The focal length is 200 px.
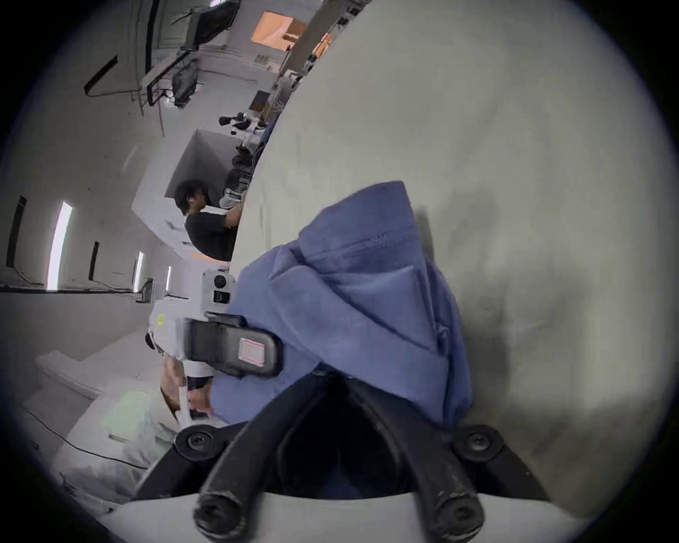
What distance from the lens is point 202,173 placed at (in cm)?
465.3

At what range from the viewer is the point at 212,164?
15.041 ft

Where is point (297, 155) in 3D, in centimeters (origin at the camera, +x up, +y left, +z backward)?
(22.2, 7.9, -33.7)

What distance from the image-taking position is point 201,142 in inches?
144.16

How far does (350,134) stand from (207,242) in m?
1.351

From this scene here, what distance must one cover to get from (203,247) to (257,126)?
10.175 feet

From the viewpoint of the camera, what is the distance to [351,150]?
0.182 m

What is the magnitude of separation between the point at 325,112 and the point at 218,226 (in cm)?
116.3

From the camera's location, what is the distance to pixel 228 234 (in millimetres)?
1217

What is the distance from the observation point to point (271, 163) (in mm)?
593

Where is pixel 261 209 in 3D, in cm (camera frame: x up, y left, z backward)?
(17.7, 22.3, -53.0)

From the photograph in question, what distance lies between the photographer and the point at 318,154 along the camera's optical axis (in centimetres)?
25.5

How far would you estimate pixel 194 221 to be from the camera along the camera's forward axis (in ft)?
3.676

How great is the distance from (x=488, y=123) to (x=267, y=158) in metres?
0.886

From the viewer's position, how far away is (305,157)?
302 millimetres

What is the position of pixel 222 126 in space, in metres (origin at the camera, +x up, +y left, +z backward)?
(3.574, 2.857, -3.538)
